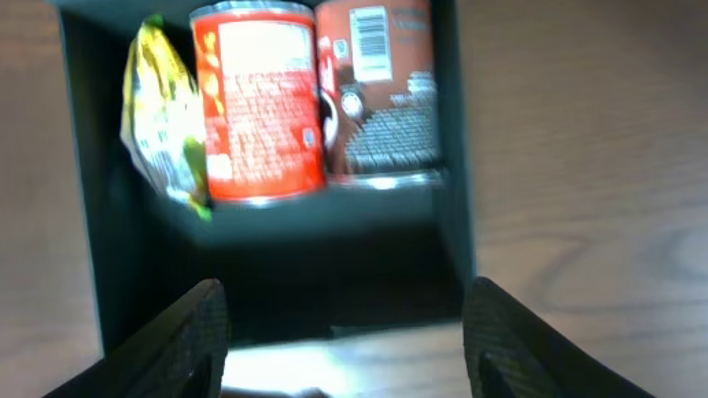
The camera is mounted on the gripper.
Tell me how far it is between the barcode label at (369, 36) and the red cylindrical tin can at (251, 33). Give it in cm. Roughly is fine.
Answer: approx. 6 centimeters
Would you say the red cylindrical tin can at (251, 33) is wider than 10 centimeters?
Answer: no
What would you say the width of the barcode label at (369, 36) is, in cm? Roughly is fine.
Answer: approx. 2 centimeters
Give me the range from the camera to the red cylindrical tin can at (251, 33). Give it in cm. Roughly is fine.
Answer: approx. 23 centimeters
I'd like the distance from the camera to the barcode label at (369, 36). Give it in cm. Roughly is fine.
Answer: approx. 23 centimeters
